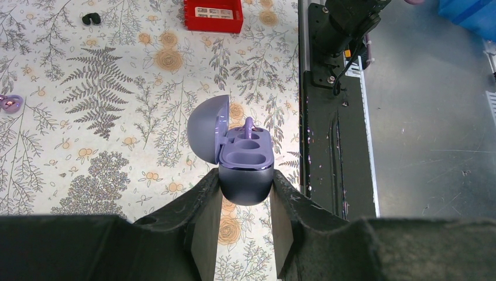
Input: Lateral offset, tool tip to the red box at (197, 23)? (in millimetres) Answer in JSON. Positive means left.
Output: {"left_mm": 89}
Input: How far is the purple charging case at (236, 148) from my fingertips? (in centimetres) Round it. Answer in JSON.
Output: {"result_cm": 3}
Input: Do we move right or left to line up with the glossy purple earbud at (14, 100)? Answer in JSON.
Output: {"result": "left"}
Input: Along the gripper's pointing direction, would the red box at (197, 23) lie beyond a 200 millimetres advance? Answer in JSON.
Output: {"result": true}
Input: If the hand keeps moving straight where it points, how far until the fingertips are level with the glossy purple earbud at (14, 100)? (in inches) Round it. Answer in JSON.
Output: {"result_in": 7}
